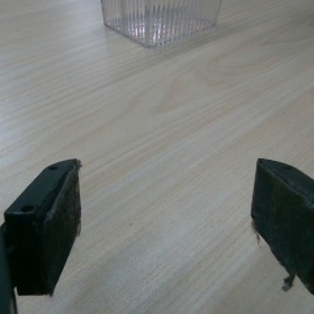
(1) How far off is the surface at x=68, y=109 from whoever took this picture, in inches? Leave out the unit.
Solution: 7.8
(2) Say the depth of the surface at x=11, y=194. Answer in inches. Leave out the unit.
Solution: 5.7
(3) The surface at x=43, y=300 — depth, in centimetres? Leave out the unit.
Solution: 10.9
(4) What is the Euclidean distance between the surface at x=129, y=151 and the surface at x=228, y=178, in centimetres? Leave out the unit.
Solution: 5.9
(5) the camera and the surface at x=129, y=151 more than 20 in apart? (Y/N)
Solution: N
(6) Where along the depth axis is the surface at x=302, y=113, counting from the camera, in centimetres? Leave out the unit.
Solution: 20.6
